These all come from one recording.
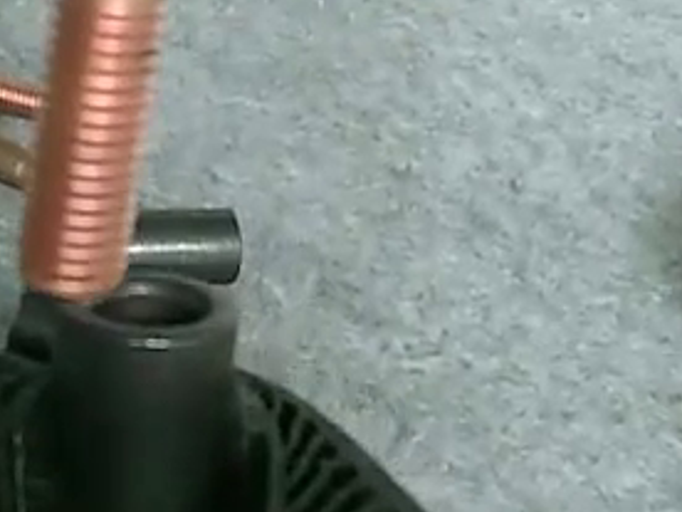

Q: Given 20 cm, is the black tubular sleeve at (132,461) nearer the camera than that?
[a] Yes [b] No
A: a
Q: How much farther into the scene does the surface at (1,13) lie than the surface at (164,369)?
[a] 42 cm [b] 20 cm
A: b
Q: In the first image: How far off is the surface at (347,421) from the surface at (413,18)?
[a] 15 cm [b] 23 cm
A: a
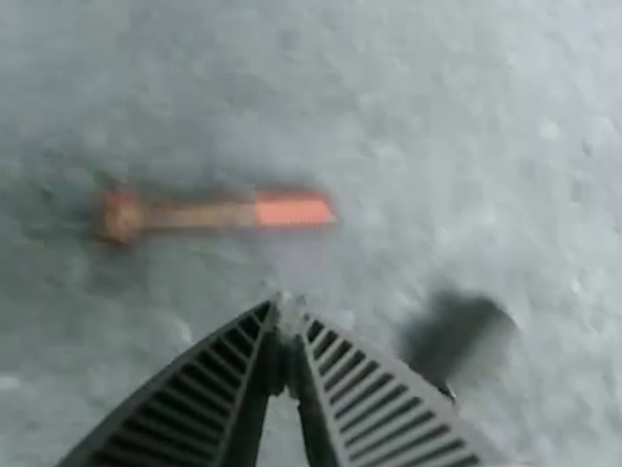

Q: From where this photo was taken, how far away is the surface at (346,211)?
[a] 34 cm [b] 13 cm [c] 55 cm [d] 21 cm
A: d
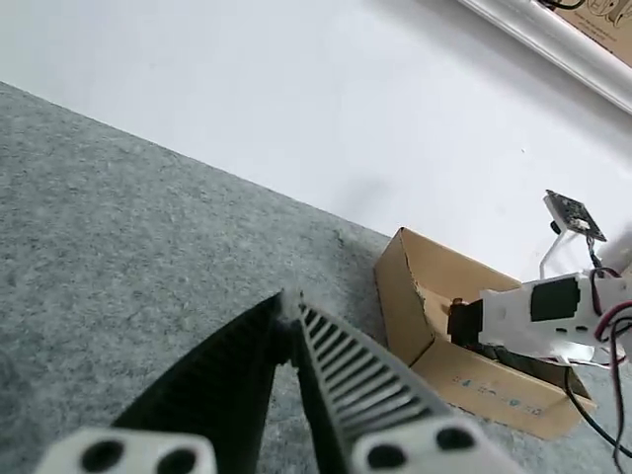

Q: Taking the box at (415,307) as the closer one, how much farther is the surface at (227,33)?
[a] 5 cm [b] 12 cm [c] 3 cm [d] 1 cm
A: a
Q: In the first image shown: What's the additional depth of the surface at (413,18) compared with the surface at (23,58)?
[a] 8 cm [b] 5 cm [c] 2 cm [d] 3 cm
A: b
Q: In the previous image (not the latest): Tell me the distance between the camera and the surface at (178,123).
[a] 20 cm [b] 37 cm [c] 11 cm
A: a
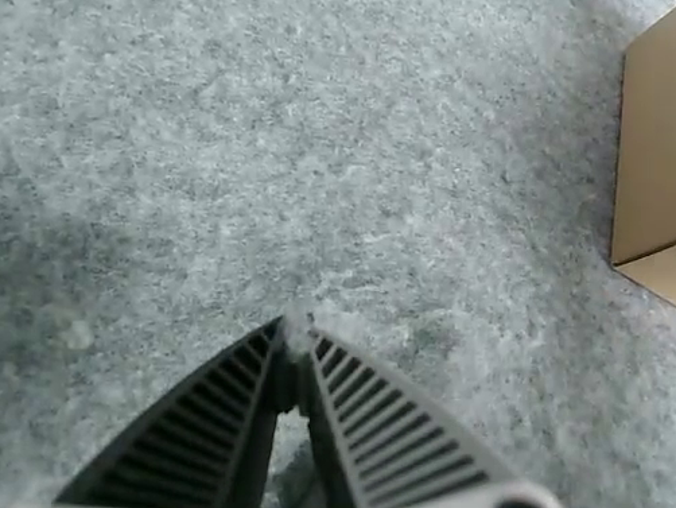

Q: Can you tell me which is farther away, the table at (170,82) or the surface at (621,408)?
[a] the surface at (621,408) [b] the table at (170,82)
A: a
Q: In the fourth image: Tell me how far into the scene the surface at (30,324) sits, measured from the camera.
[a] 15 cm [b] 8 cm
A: a
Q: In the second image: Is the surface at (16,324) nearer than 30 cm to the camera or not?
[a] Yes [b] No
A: a
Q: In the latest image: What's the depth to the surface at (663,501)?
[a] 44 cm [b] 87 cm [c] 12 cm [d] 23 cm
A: d
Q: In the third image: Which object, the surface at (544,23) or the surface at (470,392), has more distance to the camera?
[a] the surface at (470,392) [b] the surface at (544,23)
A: b
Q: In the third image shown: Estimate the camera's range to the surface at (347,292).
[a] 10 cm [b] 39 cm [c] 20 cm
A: b
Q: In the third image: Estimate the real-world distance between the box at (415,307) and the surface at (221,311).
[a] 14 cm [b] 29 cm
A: a
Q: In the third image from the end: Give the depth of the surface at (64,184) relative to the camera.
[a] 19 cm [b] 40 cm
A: a
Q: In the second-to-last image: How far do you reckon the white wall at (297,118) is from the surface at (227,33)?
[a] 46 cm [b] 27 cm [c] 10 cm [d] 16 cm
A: c
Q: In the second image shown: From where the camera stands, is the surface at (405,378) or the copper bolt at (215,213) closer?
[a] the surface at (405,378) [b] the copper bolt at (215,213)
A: a
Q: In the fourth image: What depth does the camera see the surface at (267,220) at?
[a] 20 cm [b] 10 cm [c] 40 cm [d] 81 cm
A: a
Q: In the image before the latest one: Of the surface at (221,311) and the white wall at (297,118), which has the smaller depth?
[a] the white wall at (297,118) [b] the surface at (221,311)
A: b
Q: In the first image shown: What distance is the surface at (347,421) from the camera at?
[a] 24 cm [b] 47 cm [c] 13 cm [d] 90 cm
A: a
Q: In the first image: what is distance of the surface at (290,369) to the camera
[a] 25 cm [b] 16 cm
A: a
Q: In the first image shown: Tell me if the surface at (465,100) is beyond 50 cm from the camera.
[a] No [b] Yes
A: a
